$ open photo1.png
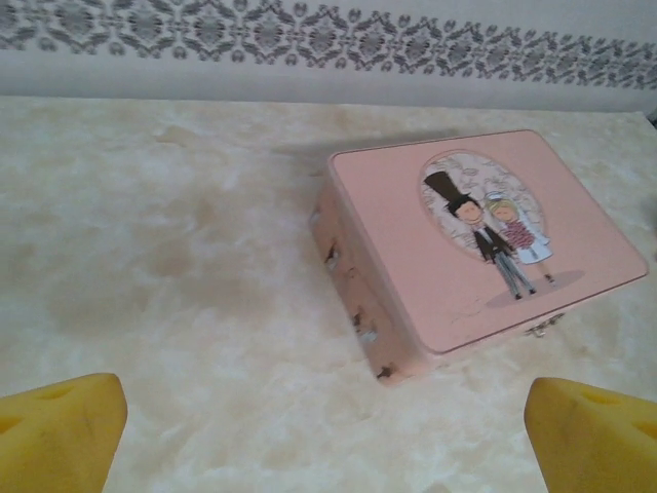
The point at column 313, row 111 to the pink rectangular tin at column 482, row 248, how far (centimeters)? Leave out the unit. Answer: 27.1
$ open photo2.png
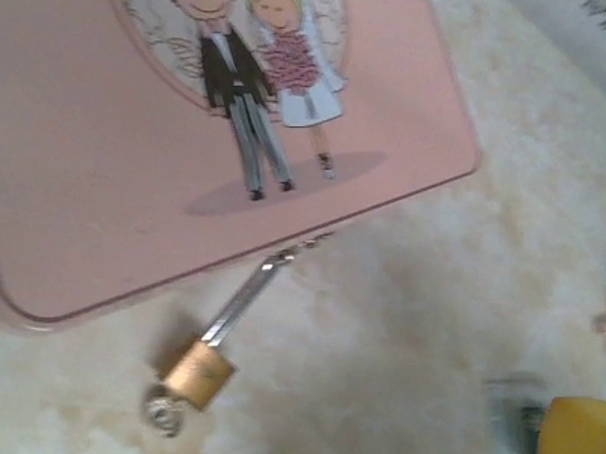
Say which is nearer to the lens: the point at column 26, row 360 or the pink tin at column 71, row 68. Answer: pink tin at column 71, row 68
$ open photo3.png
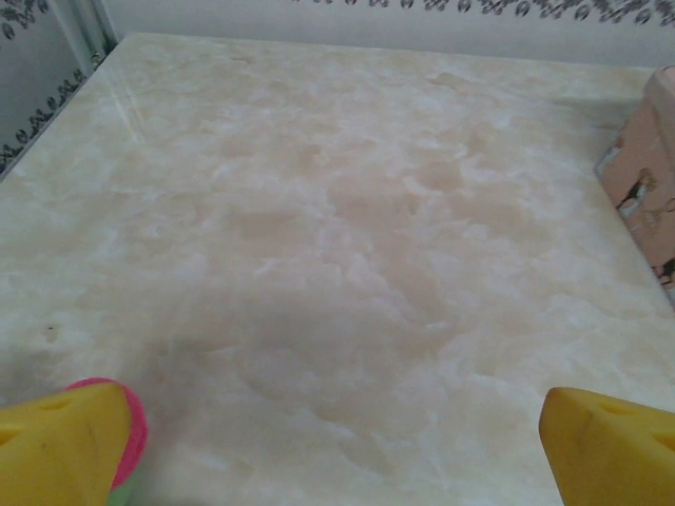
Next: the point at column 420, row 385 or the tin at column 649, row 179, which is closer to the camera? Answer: point at column 420, row 385
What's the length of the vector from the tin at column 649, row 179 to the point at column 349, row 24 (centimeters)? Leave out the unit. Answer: 33.6
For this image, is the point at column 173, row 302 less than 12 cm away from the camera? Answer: No.
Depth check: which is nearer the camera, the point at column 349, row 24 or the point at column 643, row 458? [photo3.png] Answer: point at column 643, row 458
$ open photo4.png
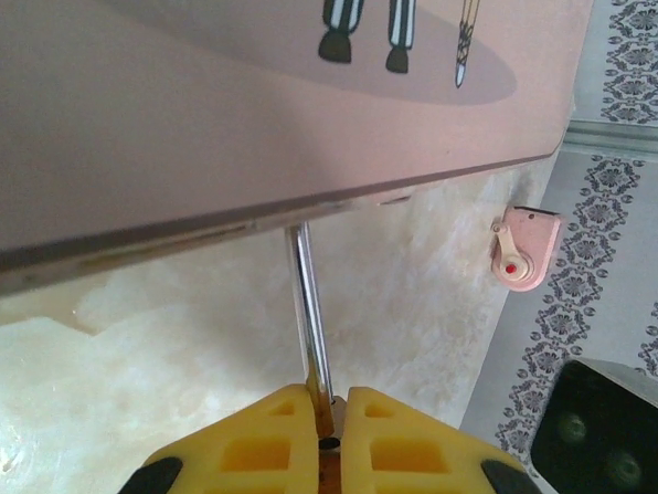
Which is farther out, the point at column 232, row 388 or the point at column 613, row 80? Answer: point at column 613, row 80
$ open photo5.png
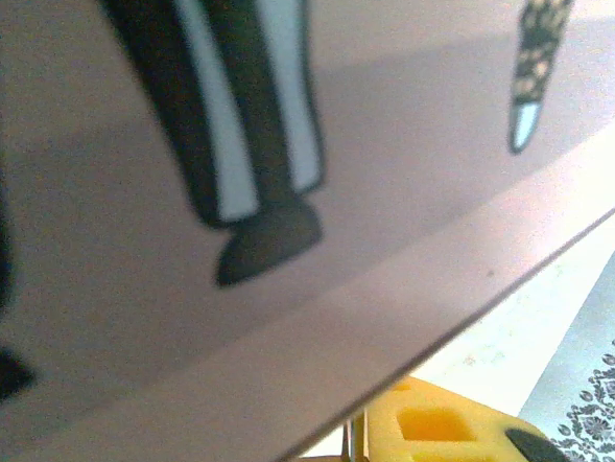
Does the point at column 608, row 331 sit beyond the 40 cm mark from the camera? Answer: Yes.
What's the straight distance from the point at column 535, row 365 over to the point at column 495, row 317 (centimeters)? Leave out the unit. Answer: 22.3
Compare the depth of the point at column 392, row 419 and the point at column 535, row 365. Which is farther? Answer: point at column 535, row 365
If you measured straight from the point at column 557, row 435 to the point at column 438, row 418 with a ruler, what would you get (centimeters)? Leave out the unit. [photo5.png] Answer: 65.1
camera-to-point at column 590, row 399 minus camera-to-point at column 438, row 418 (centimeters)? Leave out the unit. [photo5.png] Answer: 47.9
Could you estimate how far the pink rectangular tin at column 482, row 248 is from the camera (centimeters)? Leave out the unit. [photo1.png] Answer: 31.1
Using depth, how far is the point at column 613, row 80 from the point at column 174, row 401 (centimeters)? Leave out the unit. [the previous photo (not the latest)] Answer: 66.7
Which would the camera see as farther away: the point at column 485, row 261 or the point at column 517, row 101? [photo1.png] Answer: point at column 517, row 101
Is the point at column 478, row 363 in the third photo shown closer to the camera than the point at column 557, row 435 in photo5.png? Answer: Yes.
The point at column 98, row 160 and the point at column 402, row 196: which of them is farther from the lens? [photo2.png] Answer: point at column 402, row 196
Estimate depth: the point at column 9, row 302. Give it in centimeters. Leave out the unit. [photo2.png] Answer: 14.9
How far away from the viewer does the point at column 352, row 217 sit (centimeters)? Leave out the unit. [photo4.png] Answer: 22.5
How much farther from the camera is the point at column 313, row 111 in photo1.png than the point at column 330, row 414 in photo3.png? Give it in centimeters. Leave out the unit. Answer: 25.5
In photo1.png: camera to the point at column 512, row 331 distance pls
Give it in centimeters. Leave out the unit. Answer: 28.1
